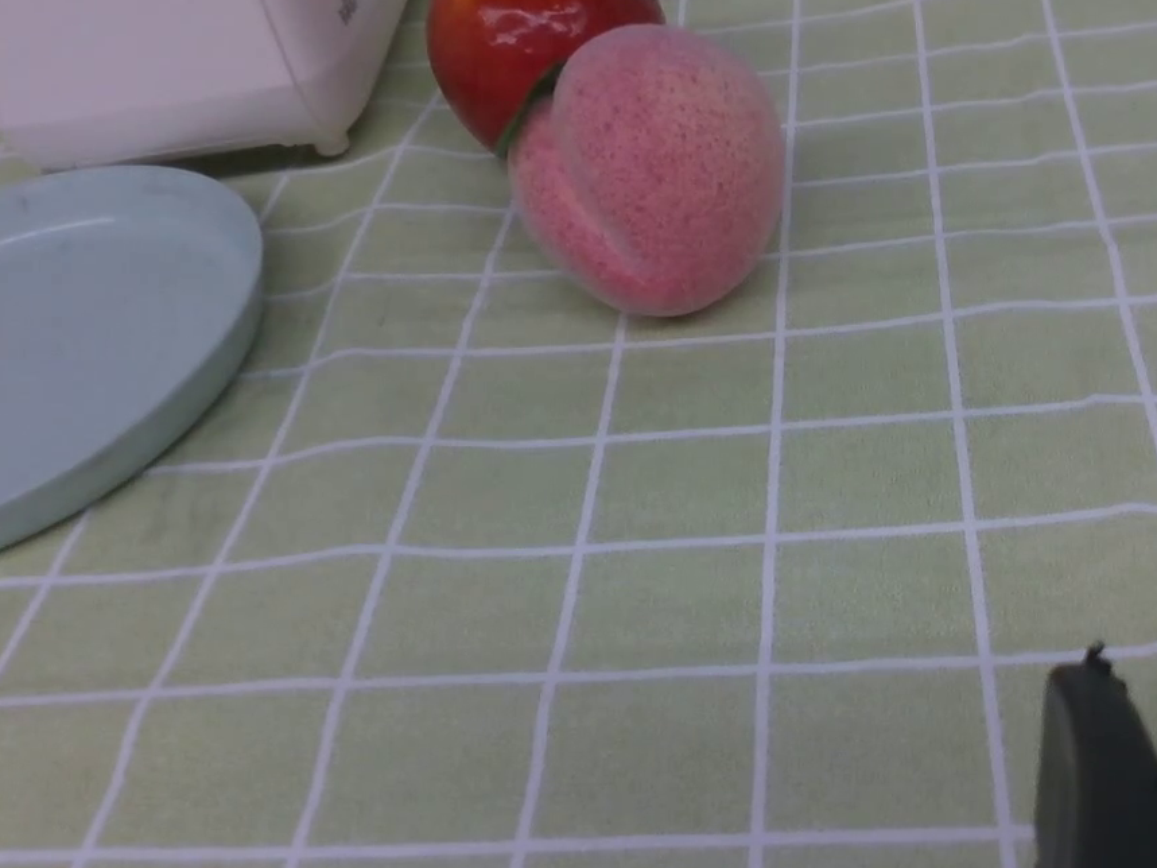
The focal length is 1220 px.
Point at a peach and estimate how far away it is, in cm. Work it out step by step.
Location: (649, 143)
Opposite edges: (575, 279), (739, 58)
Span in pixels = sqrt((739 - 575)^2 + (279 - 58)^2) = 275 px
Physical span: about 7.6 cm
Depth = focal length * physical span / span in pixels = 1220 * 7.6 / 275 = 33.7 cm
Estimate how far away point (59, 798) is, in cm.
27.3
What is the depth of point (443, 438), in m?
0.34
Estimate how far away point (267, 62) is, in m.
0.41
